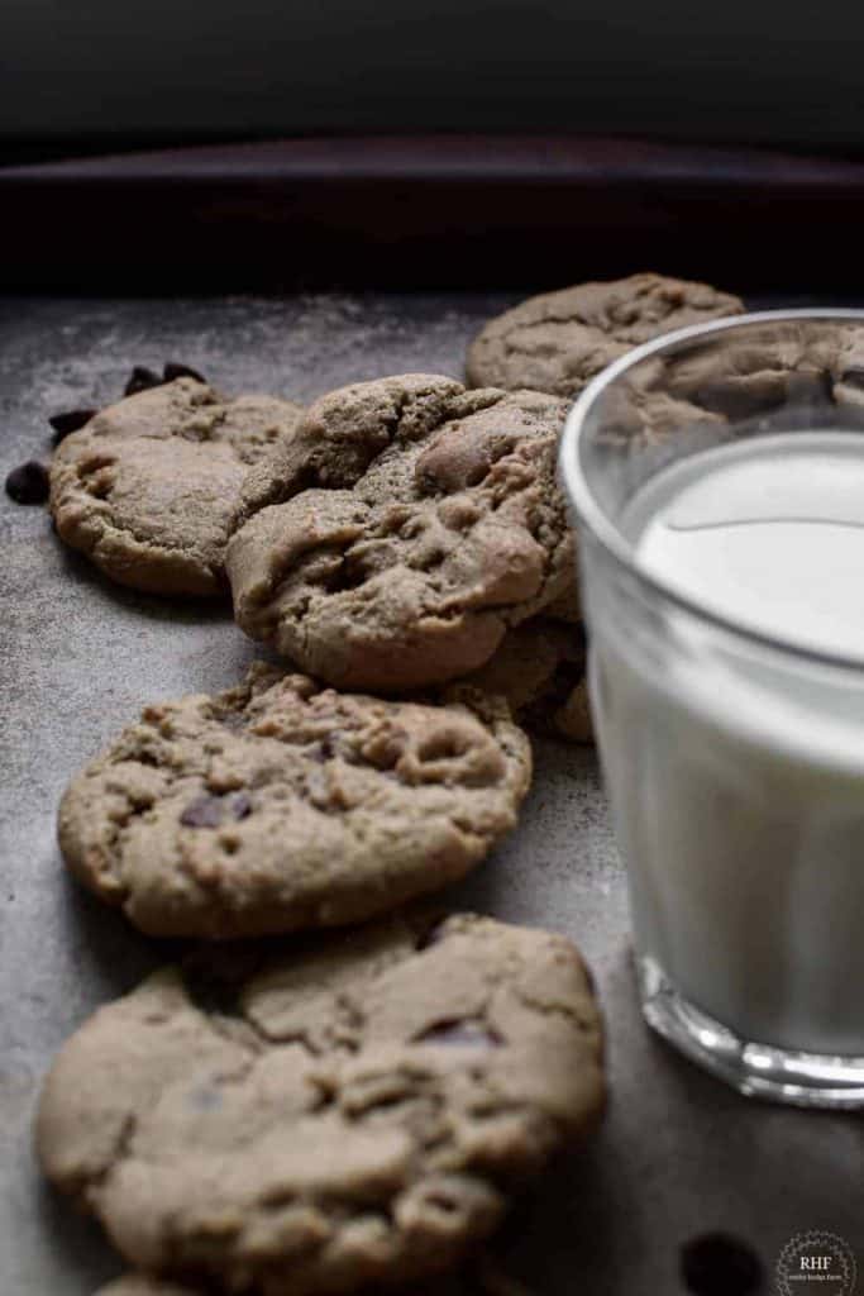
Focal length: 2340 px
Query: In the real world, how long is the chocolate chip at column 461, row 1034?
Result: The maximum extent of the chocolate chip at column 461, row 1034 is roughly 1.1 cm.
